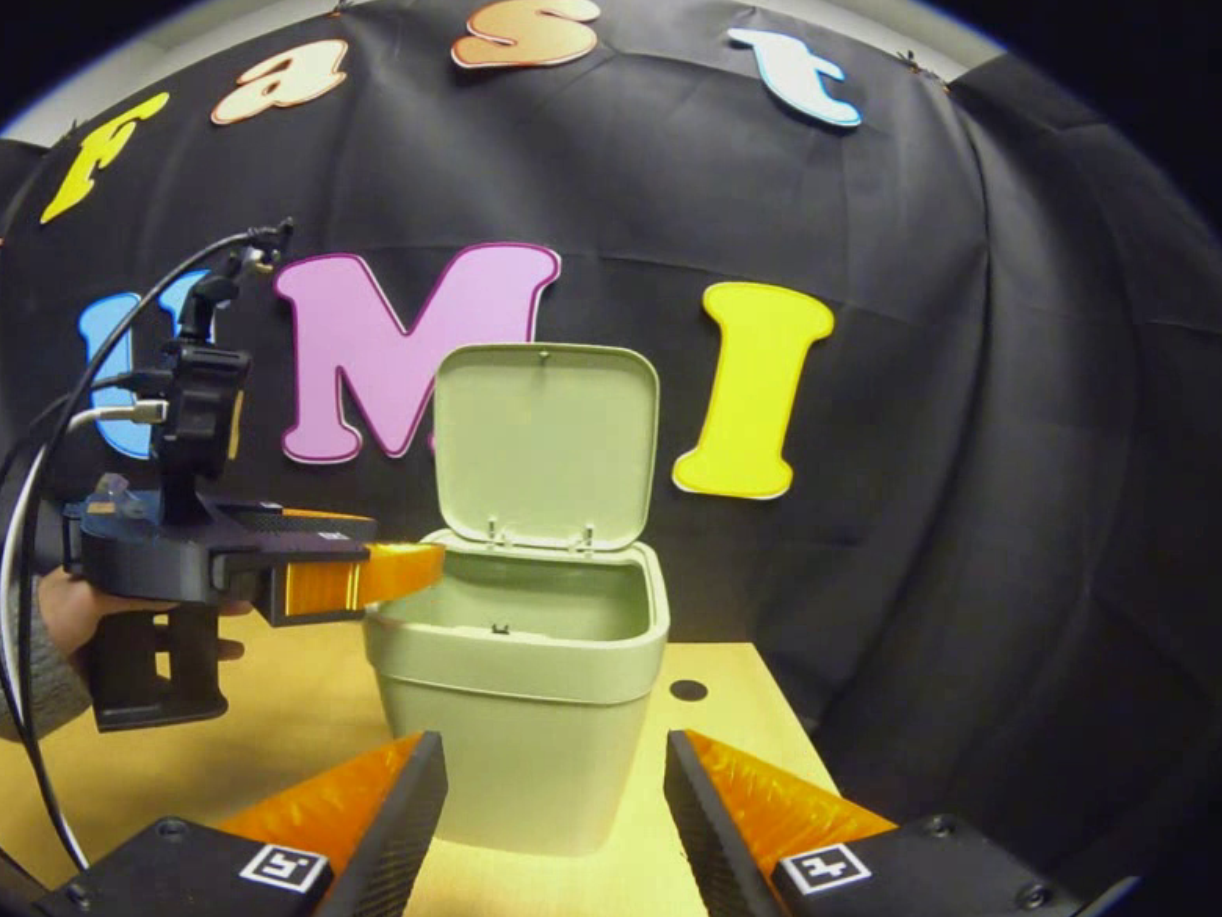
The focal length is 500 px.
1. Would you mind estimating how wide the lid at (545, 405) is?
Something like 19.2 centimeters.
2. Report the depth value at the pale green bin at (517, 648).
About 27.5 centimeters from the camera.
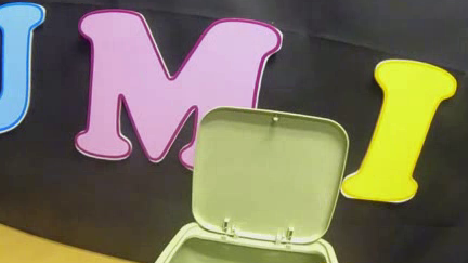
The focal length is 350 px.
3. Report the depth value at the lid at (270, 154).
About 43.7 centimeters from the camera.
